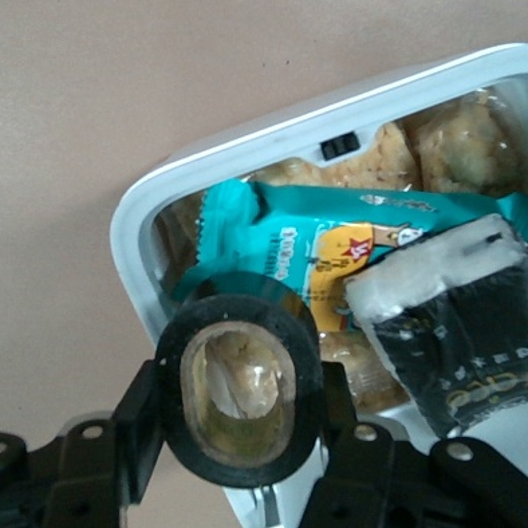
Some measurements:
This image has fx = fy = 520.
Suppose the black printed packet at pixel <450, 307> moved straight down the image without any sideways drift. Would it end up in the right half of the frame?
yes
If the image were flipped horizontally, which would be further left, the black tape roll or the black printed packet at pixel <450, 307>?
the black printed packet
